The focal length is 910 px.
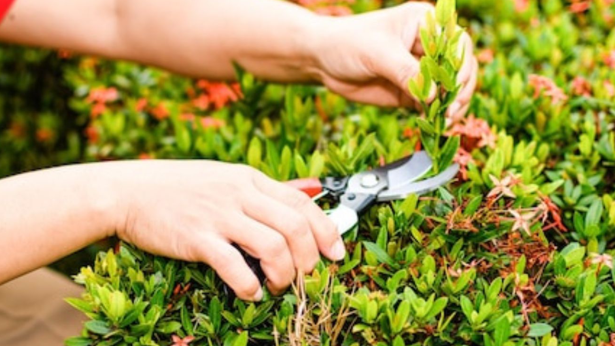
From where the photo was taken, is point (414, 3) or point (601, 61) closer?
point (414, 3)

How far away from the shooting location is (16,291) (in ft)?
7.41

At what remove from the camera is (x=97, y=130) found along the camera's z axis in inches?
107

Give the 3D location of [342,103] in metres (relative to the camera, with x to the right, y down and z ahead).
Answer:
(0.09, -0.18, 2.37)

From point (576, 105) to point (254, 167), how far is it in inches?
33.6

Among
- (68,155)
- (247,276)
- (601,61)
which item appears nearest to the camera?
(247,276)

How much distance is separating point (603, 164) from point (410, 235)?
22.8 inches

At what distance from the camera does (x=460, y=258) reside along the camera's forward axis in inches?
64.3

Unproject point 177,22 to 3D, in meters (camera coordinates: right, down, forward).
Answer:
(-0.32, -0.37, 2.27)

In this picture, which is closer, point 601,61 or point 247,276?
point 247,276

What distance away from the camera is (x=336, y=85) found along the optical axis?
2159mm

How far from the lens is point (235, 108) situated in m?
2.43

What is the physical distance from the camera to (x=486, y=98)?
7.55ft

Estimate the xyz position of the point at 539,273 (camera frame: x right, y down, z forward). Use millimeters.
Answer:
(407, 177, 1610)

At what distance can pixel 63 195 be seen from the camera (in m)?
1.55

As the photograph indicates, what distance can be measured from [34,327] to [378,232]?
3.09 ft

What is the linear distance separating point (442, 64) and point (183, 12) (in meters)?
0.86

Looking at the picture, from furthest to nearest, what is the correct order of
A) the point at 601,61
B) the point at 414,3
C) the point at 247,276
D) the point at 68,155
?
the point at 68,155, the point at 601,61, the point at 414,3, the point at 247,276

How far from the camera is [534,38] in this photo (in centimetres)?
261

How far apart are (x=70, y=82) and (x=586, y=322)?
192cm

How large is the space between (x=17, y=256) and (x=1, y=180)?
15cm

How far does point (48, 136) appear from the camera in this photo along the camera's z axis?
333 cm

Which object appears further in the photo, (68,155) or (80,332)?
(68,155)
